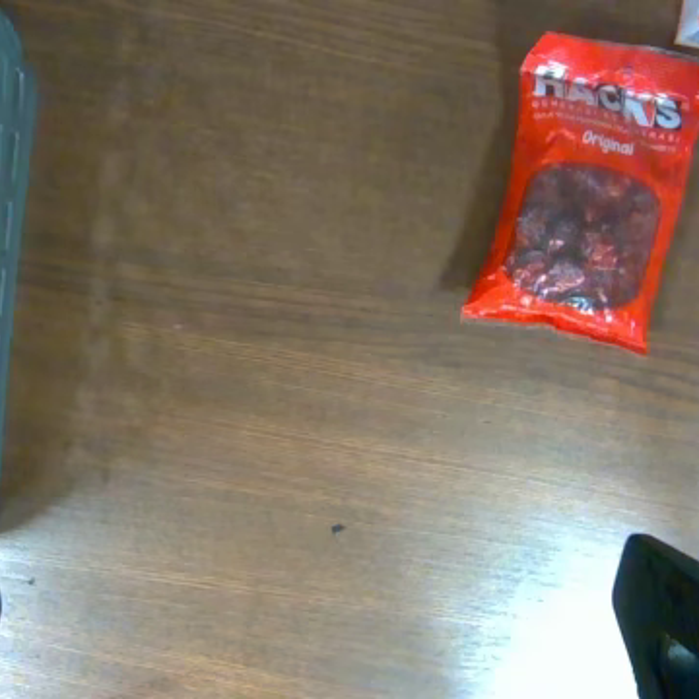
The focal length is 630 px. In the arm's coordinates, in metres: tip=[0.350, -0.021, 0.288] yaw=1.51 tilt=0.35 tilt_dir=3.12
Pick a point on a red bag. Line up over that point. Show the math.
Red bag: pixel (616, 99)
Spot straight below the gripper: (314, 353)
Error right in the picture ≈ 0.165 m
Error up in the picture ≈ 0.146 m
Picture right, in the arm's axes = (cos(yaw), sin(yaw)) = (cos(1.51), sin(1.51)) = (0.061, 0.998)
Picture up, in the arm's axes = (-sin(yaw), cos(yaw)) = (-0.998, 0.061)
Move = error right × picture right + error up × picture up = 0.165 × (0.061, 0.998) + 0.146 × (-0.998, 0.061) = (-0.136, 0.174) m
New position = tip + move = (0.350, -0.021) + (-0.136, 0.174) = (0.214, 0.153) m
Length of the move = √((-0.136)² + 0.174²) = 0.221 m
Lined up before the move (within 0.02 m)? 0.221 ≥ 0.02, so no
